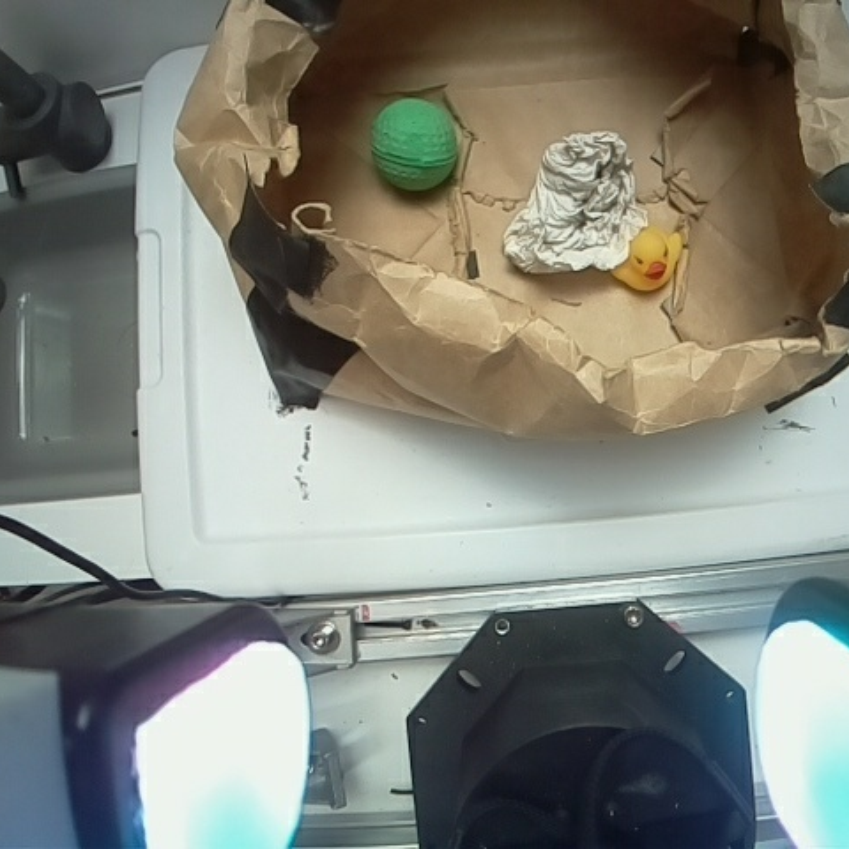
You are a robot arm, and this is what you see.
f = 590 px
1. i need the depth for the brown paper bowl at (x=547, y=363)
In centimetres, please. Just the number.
16.7
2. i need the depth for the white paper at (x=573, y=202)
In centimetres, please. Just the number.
27.0
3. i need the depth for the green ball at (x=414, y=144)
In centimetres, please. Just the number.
25.9
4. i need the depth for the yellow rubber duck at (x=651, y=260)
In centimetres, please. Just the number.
26.9
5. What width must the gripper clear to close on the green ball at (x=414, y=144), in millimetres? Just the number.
39
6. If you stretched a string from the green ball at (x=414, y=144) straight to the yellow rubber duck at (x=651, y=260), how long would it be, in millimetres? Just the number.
120
